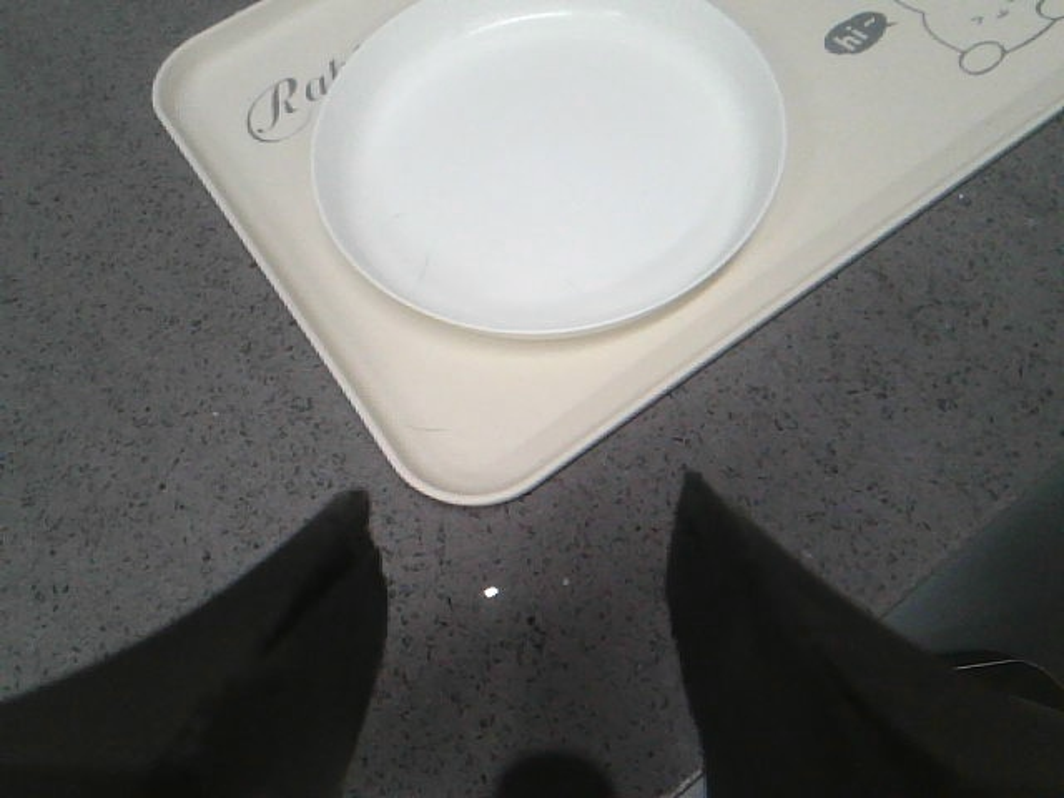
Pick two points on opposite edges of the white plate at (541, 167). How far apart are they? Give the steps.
Actual size ~ 17.9 cm
Edge pixels: (313, 167), (780, 167)
Size in the image = 780 - 313 = 467 px
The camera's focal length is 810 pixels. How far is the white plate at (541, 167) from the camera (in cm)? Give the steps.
Depth = focal length * actual size / size in the image = 810 * 17.9 / 467 = 31.0 cm
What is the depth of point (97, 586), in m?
0.273
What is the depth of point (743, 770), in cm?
9.4
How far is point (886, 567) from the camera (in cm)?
24.9
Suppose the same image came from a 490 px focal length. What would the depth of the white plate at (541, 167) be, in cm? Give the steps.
Depth = focal length * actual size / size in the image = 490 * 17.9 / 467 = 18.8 cm
